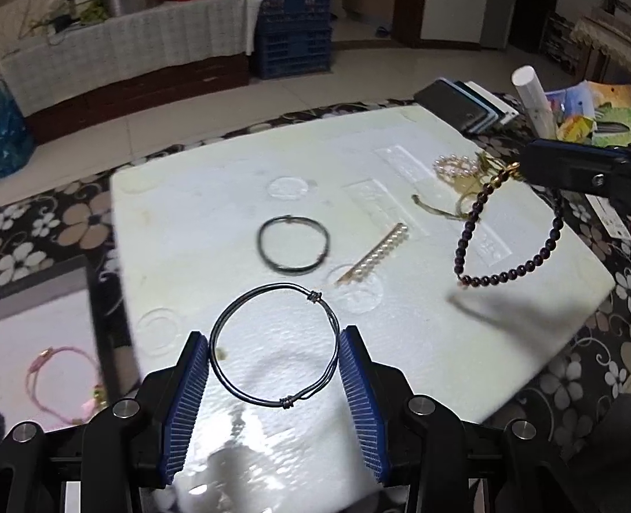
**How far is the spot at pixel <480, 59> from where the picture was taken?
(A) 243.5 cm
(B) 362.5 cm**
(A)

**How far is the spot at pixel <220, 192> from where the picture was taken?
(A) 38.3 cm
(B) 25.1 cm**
(B)

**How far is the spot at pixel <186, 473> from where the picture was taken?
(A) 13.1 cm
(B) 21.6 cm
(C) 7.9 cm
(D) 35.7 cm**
(A)

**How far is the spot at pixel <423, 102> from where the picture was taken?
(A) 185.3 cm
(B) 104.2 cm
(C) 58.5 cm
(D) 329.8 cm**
(C)

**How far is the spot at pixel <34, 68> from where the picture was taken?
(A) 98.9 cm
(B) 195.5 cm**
(A)

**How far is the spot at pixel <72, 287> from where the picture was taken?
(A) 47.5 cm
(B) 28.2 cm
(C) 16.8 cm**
(B)

